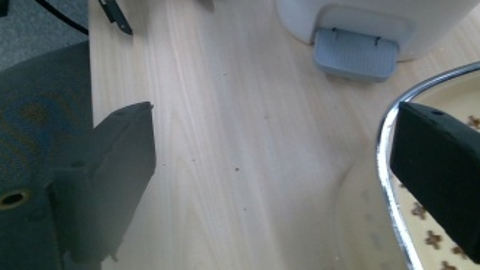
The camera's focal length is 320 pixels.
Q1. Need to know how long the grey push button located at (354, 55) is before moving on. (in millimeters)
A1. 67

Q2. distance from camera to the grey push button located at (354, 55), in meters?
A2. 0.26

